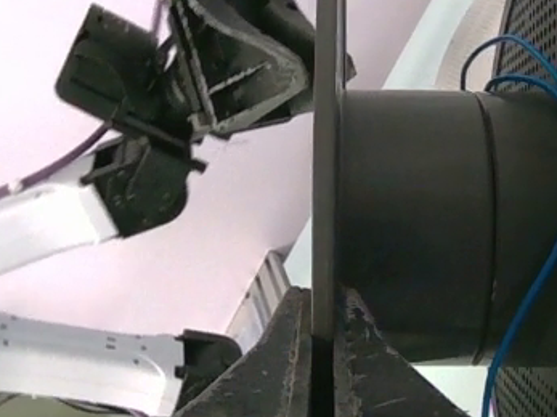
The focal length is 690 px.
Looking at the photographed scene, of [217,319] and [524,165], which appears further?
[217,319]

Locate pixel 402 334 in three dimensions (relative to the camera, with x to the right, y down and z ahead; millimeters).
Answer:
(32, 33, 177)

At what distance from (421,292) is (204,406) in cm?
10.0

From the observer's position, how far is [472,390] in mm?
501

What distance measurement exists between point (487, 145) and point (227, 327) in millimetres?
874

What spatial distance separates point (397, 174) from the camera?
0.17m

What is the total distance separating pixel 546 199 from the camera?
0.566 feet

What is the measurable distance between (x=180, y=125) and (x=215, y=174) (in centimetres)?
40.9

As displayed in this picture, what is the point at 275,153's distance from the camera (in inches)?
36.47

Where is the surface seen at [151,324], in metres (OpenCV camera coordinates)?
(-0.179, 0.167, 1.001)

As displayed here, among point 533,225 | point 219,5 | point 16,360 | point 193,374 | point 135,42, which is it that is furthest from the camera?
point 193,374

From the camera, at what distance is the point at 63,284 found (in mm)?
951

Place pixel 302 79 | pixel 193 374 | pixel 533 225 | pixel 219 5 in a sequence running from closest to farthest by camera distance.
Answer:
pixel 533 225 < pixel 302 79 < pixel 219 5 < pixel 193 374

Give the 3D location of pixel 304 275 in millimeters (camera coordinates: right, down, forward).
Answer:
(33, 82, 851)

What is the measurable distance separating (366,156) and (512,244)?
0.04 meters

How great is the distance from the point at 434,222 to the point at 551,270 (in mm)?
33

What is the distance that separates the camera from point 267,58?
0.39 meters

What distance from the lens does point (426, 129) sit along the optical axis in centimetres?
18.1

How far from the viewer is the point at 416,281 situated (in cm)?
17.2

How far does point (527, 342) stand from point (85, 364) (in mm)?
499

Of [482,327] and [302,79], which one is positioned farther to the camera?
[302,79]

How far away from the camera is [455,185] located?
172mm

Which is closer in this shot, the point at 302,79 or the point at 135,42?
the point at 302,79
